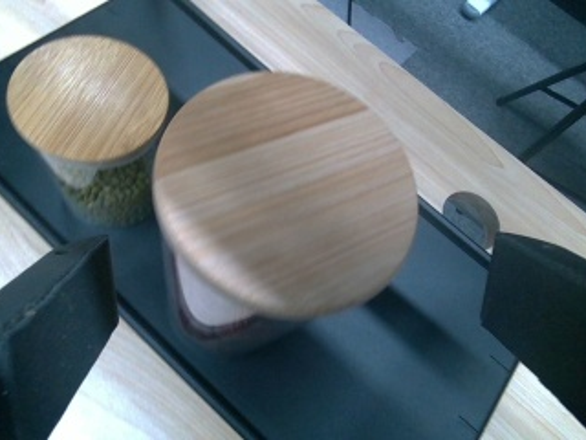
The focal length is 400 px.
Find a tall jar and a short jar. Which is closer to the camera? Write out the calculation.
Tall jar: at (284, 197), depth ≈ 13.3 cm
Short jar: at (88, 118), depth ≈ 22.7 cm
Comparison: 13.3 < 22.7
Answer: tall jar
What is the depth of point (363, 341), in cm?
29.5
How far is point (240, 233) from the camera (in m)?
0.126
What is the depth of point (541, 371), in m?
0.079
